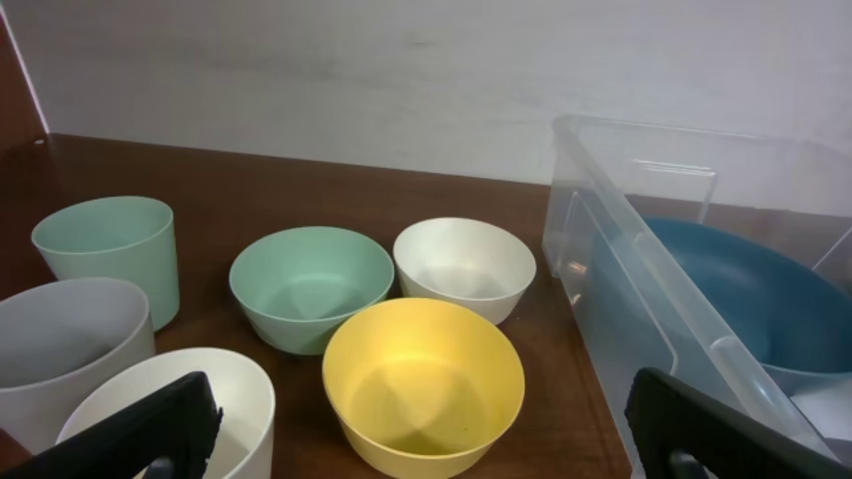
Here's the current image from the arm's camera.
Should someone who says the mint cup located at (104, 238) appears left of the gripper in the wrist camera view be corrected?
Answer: no
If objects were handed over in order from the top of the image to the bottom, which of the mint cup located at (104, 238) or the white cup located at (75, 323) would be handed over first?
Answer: the mint cup
